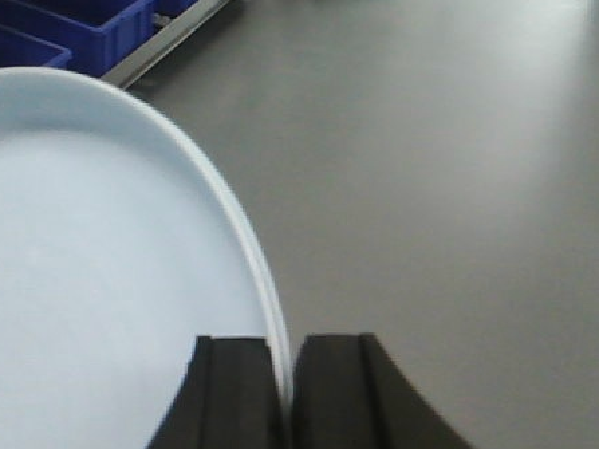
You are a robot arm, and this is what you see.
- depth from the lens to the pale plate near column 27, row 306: 16.4 centimeters
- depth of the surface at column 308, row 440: 8.7 centimeters
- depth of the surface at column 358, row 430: 8.8 centimeters
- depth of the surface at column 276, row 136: 208.6 centimeters
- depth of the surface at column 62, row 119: 16.9 centimeters
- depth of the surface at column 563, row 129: 213.1 centimeters
